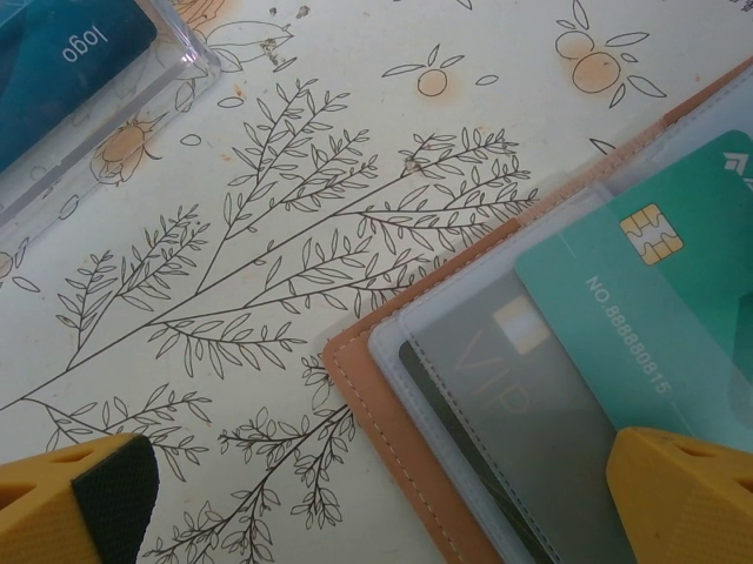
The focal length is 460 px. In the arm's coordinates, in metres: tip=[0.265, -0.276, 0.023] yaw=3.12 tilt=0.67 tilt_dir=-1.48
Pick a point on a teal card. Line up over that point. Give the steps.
Teal card: pixel (641, 287)
Spot straight below the gripper: (386, 445)
Error right in the image ≈ 0.056 m
Error up in the image ≈ 0.033 m
Image right, in the arm's axes = (cos(yaw), sin(yaw)) = (cos(3.12), sin(3.12)) = (-1.000, 0.022)
Image up, in the arm's axes = (-sin(yaw), cos(yaw)) = (-0.022, -1.000)
Move = error right * image right + error up * image up = 0.056 * (-1.000, 0.022) + 0.033 * (-0.022, -1.000) = (-0.057, -0.032) m
New position = tip + move = (0.265, -0.276) + (-0.057, -0.032) = (0.208, -0.308) m
Distance to move = sqrt((-0.057)^2 + (-0.032)^2) = 0.065 m
Already lined up (within 0.02 m)? 0.065 >= 0.02, so no
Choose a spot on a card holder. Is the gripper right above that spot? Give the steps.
Card holder: pixel (547, 514)
Spot straight below the gripper: (386, 445)
Error right in the image ≈ 0.034 m
Error up in the image ≈ -0.014 m
Image right, in the arm's axes = (cos(yaw), sin(yaw)) = (cos(3.12), sin(3.12)) = (-1.000, 0.022)
Image up, in the arm's axes = (-sin(yaw), cos(yaw)) = (-0.022, -1.000)
Move = error right * image right + error up * image up = 0.034 * (-1.000, 0.022) + (-0.014) * (-0.022, -1.000) = (-0.034, 0.015) m
New position = tip + move = (0.265, -0.276) + (-0.034, 0.015) = (0.231, -0.261) m
Distance to move = sqrt((-0.034)^2 + 0.015^2) = 0.037 m
Lined up (within 0.02 m)? 0.037 >= 0.02, so no
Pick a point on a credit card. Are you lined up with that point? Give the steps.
Credit card: pixel (64, 47)
Spot straight below the gripper: (386, 445)
Error right in the image ≈ -0.080 m
Error up in the image ≈ 0.099 m
Image right, in the arm's axes = (cos(yaw), sin(yaw)) = (cos(3.12), sin(3.12)) = (-1.000, 0.022)
Image up, in the arm's axes = (-sin(yaw), cos(yaw)) = (-0.022, -1.000)
Move = error right * image right + error up * image up = -0.080 * (-1.000, 0.022) + 0.099 * (-0.022, -1.000) = (0.078, -0.101) m
New position = tip + move = (0.265, -0.276) + (0.078, -0.101) = (0.343, -0.377) m
Distance to move = sqrt(0.078^2 + (-0.101)^2) = 0.128 m
Lined up (within 0.02 m)? 0.128 >= 0.02, so no
